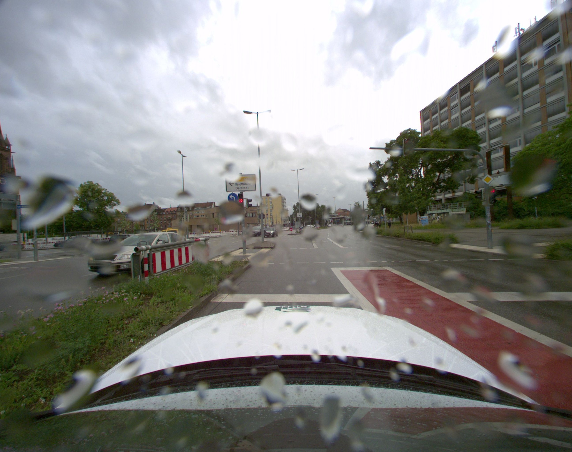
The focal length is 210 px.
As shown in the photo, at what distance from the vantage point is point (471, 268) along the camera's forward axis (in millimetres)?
6976

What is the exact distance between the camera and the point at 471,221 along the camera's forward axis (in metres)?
30.0

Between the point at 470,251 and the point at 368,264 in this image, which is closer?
the point at 368,264

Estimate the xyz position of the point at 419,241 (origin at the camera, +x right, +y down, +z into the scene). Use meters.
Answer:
(10.13, 1.28, 16.73)

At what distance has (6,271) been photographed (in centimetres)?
913

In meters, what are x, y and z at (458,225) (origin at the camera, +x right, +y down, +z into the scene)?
(22.55, 0.08, 28.61)

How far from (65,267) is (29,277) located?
2125mm

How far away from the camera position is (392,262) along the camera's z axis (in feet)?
27.7

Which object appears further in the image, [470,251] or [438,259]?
[470,251]

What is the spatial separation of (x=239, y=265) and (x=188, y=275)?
1.86 m

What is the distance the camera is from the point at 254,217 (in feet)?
214

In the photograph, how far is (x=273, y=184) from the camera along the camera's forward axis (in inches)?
484

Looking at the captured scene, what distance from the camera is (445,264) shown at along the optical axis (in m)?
7.61

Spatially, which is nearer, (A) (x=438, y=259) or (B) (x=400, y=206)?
(A) (x=438, y=259)

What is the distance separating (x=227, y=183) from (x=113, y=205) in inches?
3571

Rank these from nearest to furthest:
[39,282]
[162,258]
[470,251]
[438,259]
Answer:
[162,258]
[39,282]
[438,259]
[470,251]

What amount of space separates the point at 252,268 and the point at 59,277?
21.3 ft

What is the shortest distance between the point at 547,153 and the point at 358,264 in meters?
13.0

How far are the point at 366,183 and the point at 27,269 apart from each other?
178ft

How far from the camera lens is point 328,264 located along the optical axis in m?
8.38

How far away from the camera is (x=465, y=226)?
27.9 meters

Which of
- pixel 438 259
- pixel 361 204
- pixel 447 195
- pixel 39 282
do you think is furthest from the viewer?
pixel 447 195

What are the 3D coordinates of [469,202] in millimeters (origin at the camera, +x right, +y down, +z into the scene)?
(31831, -3984, 38032)
